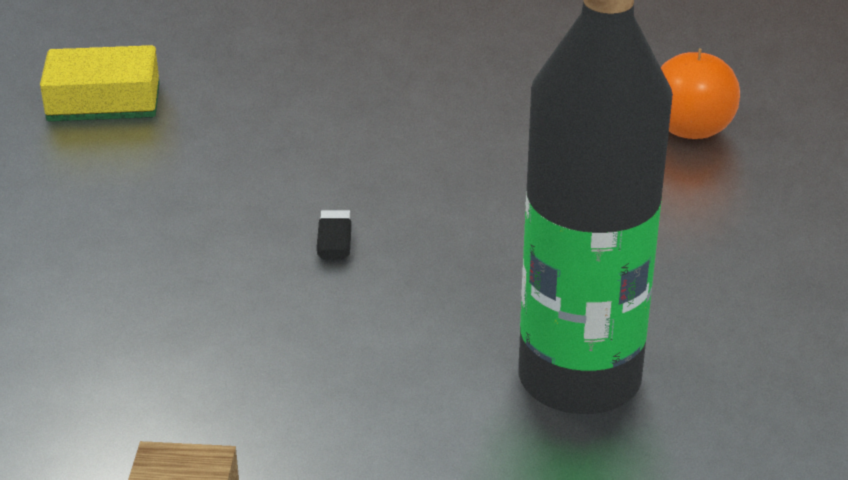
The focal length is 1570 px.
**Question:** Now find how far the plug at column 334, row 235 is from the sponge at column 100, row 83.
**Answer:** About 0.9 feet.

**Question:** What's the camera depth reading for the plug at column 334, row 235?
**Answer:** About 4.0 feet.

**Question:** Find the depth of the sponge at column 100, row 83.
**Answer:** About 4.5 feet.

**Question:** For this image, determine the depth of pixel column 478, row 169.
**Answer:** About 4.4 feet.

